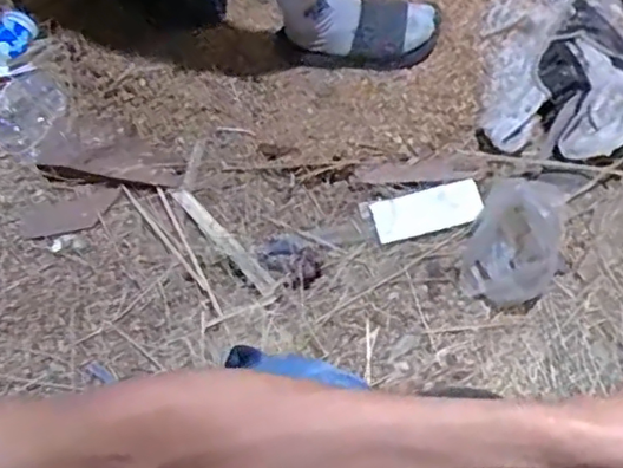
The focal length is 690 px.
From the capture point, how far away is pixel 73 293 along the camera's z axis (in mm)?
960

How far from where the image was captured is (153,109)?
1.105 meters

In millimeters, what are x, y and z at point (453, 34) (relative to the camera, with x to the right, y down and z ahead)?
(240, -339, 1194)

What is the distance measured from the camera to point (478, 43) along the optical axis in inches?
45.93

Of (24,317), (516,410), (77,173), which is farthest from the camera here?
(77,173)

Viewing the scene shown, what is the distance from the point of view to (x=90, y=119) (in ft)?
3.555

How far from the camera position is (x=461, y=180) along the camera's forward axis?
104.3 centimetres

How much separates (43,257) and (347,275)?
44.3cm

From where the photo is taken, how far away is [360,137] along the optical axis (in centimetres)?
106.8

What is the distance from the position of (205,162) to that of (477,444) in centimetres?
80.6

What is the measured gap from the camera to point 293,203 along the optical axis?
3.472ft

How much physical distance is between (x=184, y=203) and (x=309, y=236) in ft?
0.639

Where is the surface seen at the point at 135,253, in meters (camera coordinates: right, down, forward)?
(-0.259, 0.029, 0.993)

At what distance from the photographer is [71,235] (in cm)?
99.6

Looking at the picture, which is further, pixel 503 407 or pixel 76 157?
pixel 76 157

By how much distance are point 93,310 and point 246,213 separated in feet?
0.861

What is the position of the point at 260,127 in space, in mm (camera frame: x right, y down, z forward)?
(-83, -172, 1104)

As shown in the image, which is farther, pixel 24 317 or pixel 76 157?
pixel 76 157

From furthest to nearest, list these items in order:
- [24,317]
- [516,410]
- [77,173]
[77,173], [24,317], [516,410]

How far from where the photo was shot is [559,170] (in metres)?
1.027

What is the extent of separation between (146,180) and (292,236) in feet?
0.788

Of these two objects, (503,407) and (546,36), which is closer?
(503,407)

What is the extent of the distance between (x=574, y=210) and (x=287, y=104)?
46.6cm
